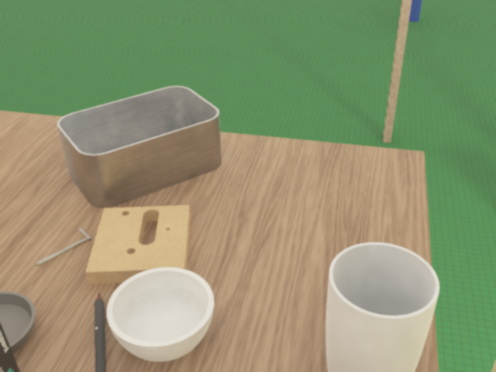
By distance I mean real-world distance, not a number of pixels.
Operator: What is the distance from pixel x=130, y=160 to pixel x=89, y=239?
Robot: 107 millimeters.
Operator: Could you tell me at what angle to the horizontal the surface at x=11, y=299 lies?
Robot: 72 degrees.
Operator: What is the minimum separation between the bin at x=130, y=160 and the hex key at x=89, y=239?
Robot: 45 millimeters.
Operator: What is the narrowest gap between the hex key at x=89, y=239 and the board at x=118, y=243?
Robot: 10 millimeters.
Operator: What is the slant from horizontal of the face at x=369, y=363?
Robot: 88 degrees.
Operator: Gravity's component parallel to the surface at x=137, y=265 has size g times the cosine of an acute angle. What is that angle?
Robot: 90 degrees.
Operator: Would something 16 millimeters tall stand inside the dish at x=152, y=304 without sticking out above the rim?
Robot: Yes.
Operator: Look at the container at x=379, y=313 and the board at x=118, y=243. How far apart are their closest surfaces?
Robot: 167 millimeters.
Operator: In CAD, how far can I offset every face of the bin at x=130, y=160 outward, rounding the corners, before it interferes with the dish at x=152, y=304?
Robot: 168 millimeters.
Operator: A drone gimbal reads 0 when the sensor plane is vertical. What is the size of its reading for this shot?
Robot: 35 degrees.
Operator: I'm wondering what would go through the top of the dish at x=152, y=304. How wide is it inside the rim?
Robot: 88 millimeters.
